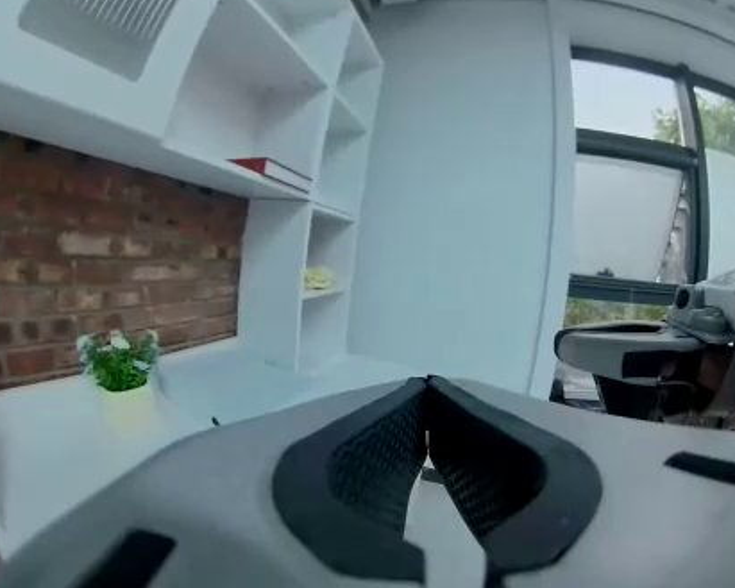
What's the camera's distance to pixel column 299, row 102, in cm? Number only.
64.5

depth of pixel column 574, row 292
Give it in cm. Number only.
119.5

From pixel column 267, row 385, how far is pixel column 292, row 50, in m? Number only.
0.776

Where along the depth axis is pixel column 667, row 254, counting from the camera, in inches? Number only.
38.4

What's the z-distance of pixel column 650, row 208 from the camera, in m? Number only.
0.977

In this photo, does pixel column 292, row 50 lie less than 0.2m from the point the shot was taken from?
Nope

